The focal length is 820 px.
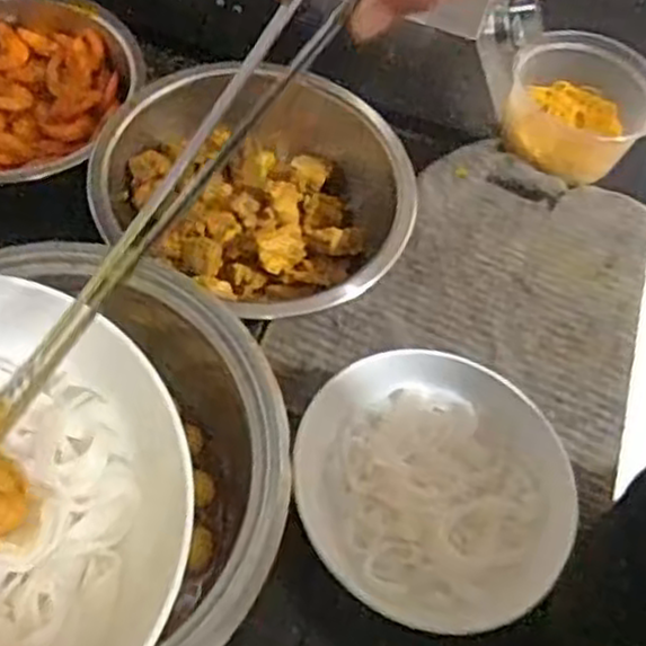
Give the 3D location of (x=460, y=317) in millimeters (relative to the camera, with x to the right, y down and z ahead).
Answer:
(107, -7, 673)

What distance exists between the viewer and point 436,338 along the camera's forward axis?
663 mm

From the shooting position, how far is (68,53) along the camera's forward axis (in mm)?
676

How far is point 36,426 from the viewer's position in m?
0.313

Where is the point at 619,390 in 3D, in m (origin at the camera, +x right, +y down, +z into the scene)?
(0.223, 0.048, 0.665)

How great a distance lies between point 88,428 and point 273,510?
6.59 inches

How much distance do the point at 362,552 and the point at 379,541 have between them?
1.4cm

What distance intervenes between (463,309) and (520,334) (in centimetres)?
4.7

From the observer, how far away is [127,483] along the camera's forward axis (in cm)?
31.3

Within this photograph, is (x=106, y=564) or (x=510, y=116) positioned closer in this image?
(x=106, y=564)

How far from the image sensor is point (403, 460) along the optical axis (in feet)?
1.852

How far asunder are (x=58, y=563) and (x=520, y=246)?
1.706 feet

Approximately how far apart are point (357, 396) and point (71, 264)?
21.2 cm

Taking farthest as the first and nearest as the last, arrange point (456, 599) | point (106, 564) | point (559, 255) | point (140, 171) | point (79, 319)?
point (559, 255) → point (140, 171) → point (456, 599) → point (106, 564) → point (79, 319)

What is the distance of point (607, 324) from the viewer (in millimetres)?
690

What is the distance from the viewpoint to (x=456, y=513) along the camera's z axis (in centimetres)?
55.4

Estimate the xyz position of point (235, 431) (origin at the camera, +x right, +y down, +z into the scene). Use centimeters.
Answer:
(-6.1, 7.3, 57.1)

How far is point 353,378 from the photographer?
56.8 cm

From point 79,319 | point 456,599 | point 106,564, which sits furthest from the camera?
point 456,599

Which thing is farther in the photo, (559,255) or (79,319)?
(559,255)

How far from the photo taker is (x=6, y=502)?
11.31 inches

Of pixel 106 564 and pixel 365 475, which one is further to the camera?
pixel 365 475
